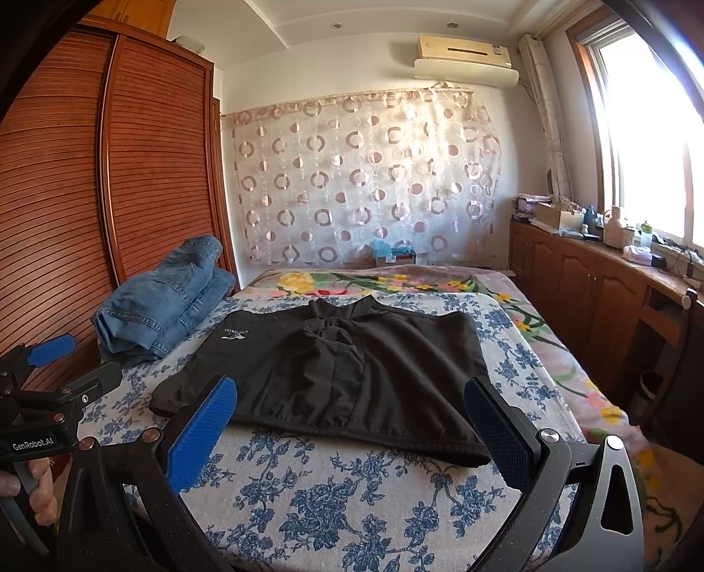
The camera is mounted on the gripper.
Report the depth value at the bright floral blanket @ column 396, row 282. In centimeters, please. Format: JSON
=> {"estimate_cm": 132.8}
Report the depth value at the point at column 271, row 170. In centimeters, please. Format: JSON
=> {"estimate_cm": 201.8}
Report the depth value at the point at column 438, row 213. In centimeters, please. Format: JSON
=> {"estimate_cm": 198.2}
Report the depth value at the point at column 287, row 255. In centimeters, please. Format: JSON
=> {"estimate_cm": 228.1}
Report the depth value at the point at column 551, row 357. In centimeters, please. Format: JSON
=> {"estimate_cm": 62.6}
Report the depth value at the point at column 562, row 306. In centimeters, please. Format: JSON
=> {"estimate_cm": 124.8}
